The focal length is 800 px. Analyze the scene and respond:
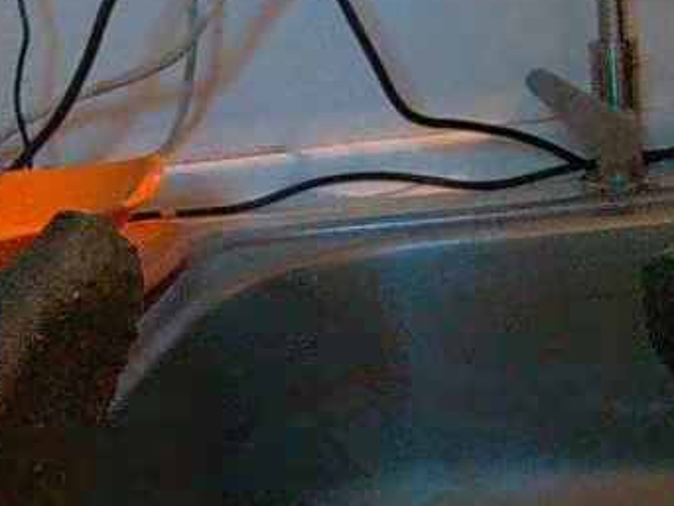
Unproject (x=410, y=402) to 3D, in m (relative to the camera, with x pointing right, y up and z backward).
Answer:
(0.041, -0.084, -0.452)

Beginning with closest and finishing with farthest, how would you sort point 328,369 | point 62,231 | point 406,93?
point 62,231 → point 328,369 → point 406,93

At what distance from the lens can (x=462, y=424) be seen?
453mm

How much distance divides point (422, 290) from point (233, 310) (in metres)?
0.10

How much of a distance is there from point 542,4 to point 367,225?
17.5 centimetres

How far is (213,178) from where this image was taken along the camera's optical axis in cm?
54.4

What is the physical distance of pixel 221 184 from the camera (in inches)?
21.39

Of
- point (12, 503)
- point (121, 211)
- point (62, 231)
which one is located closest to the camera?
point (12, 503)

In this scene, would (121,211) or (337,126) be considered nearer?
(121,211)

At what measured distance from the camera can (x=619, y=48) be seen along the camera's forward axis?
43.9 cm

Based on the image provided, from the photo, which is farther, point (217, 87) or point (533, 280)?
point (217, 87)

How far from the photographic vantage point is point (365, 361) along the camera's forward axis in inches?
17.55

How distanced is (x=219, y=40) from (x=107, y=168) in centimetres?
12.6

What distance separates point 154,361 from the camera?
0.36 metres

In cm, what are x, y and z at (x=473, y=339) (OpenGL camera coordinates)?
(7.5, -4.7, -44.1)

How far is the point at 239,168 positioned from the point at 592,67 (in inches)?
9.36

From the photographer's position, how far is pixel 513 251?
0.43 metres

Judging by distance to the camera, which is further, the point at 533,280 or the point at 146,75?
the point at 146,75

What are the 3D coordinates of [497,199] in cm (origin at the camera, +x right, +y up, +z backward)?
(9.8, 3.3, -48.3)

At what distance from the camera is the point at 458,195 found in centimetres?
49.4

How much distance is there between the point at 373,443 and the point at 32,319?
0.40m

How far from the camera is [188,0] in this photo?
503 mm

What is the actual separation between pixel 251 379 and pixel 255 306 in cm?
3.8
